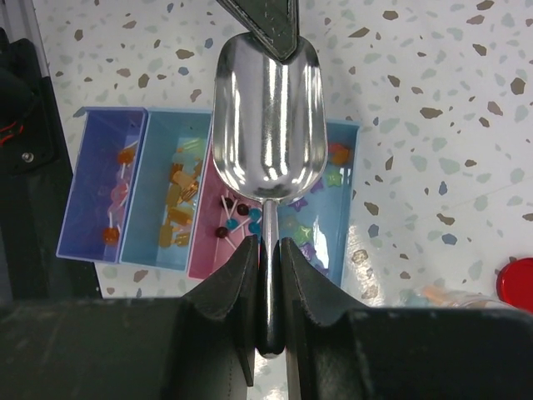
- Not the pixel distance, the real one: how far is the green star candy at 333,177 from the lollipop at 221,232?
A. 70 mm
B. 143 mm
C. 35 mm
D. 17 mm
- B
